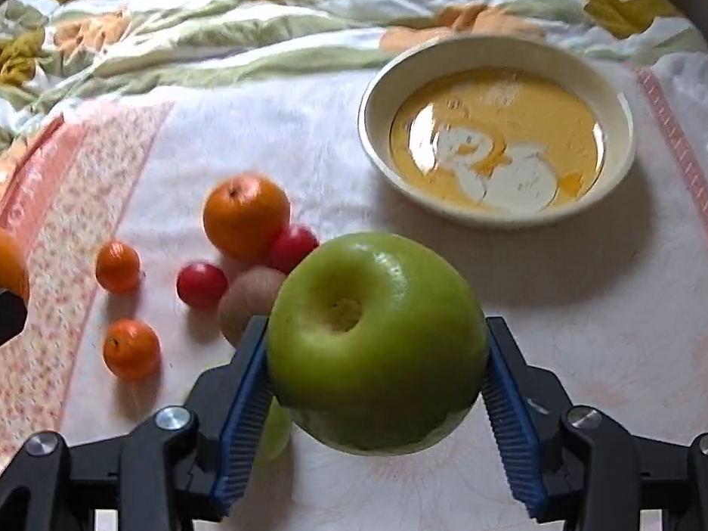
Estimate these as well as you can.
The physical width of the green apple at (374, 336) comes out to 1.9 inches.
Of the green apple at (374, 336) and the bowl at (619, 141), the camera is farther from the bowl.
